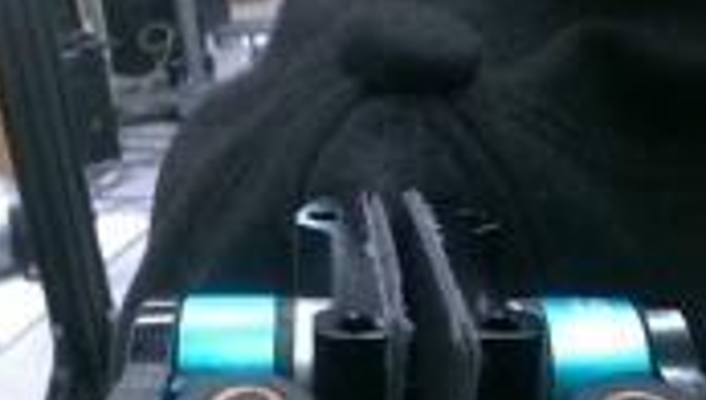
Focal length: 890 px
<question>How far back from the lens is the spot at <14, 63> in meters? Tell me briefly.</question>
<answer>1.29 metres or so.</answer>
<question>Which is the far one, the spot at <95, 91> or the spot at <18, 230>? Answer in a sentence.</question>
<answer>That would be the spot at <95, 91>.</answer>
<question>Can you tell how far the spot at <10, 79> is from the camera in meters? Answer in a sentence.</question>
<answer>The camera is 1.31 metres from the spot at <10, 79>.</answer>
